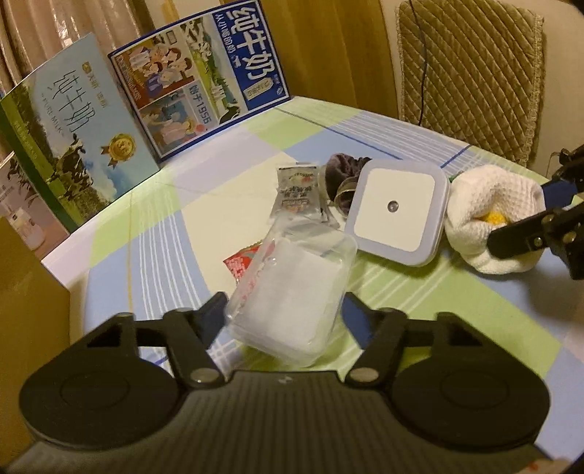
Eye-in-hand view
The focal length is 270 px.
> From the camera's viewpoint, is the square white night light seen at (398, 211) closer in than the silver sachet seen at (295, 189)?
Yes
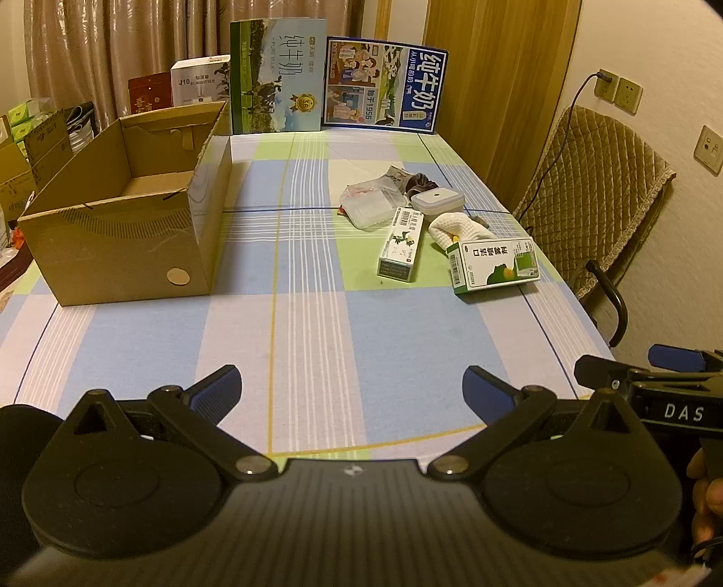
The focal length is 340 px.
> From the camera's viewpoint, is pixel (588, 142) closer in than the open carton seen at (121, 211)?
No
